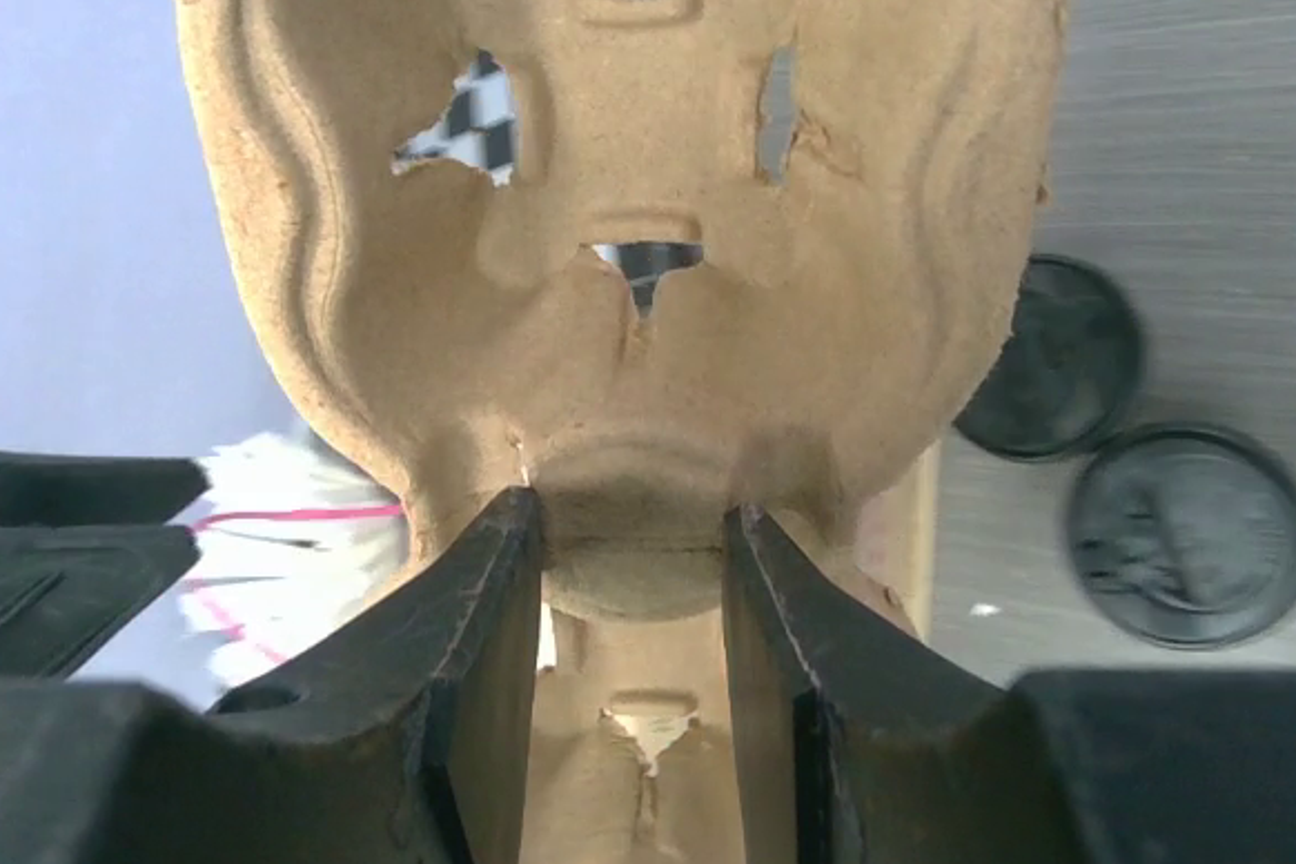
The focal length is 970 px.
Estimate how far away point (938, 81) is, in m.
0.117
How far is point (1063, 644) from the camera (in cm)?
50.2
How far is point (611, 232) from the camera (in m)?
0.160
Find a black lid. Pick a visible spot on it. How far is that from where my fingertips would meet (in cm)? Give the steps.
Where the fingertips would meet: pixel (634, 514), depth ~ 14.9 cm
Black lid: pixel (1188, 513), depth ~ 37.0 cm
Ahead = object depth - fingertip depth = 37.0 - 14.9 = 22.1 cm
Right of the fingertips ~ 21.0 cm
Down from the fingertips ~ 2.7 cm
Straight-line distance = sqrt(ahead**2 + right**2 + down**2) = sqrt(22.1**2 + 21.0**2 + 2.7**2) = 30.6 cm
